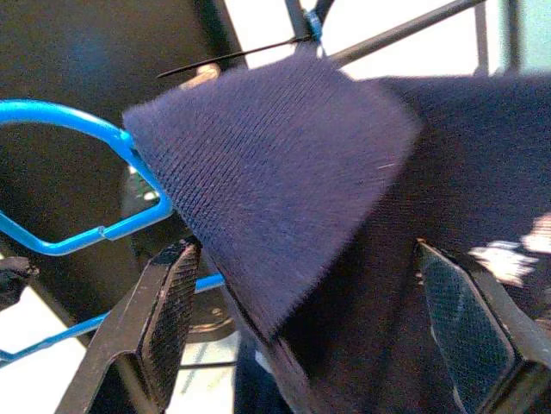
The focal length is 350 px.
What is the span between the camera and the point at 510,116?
3.97 inches

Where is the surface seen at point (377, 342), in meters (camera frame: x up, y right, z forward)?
(-0.049, 0.034, 0.117)

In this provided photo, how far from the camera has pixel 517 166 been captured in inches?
4.01

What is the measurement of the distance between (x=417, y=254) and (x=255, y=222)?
1.96 inches

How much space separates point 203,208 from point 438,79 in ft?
0.28

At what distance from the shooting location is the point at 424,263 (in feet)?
0.33

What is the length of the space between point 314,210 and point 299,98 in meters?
0.03

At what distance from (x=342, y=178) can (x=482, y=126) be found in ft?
0.15

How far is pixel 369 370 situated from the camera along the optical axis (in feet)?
0.39

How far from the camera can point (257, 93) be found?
9.9cm

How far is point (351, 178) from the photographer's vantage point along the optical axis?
10.0 cm

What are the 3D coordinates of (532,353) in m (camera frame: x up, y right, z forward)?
(-0.030, 0.049, 0.066)

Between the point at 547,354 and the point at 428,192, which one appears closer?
the point at 547,354

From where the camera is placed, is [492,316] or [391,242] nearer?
[492,316]

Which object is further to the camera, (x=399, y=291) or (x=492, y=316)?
(x=399, y=291)

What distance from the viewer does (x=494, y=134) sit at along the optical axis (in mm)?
103

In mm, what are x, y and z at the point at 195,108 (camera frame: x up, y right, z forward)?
(25, -23, 95)

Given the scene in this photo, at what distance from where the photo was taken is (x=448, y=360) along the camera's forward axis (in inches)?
3.58

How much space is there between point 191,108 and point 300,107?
0.102 feet

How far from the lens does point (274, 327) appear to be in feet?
0.29
